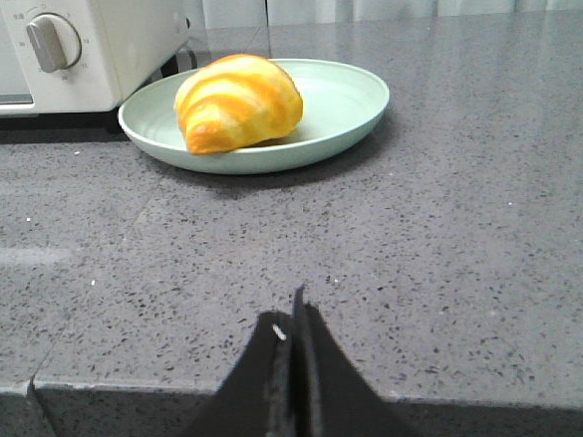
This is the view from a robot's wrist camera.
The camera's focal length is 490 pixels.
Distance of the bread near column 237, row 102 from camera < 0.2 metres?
Nope
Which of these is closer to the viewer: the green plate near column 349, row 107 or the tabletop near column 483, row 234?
The tabletop
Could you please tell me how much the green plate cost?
Sorry, I can't tell from the photo.
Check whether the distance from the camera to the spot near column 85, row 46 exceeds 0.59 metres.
Nope
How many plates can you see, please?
Just one.
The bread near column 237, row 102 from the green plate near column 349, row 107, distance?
Roughly 0.131 metres
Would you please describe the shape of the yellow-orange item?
It has a plump, curved shape with rounded ridges, rather like a croissant.
